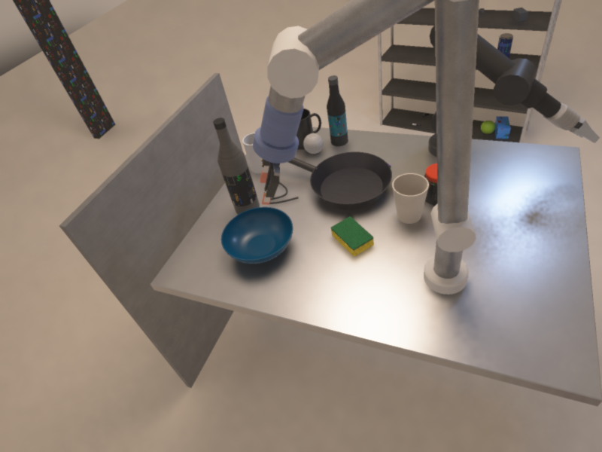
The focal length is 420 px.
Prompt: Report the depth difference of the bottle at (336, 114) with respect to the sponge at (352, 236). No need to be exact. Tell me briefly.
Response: Roughly 25 cm.

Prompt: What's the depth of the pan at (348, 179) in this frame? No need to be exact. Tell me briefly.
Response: Close to 129 cm.

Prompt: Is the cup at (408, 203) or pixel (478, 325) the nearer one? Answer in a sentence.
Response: I'd say pixel (478, 325).

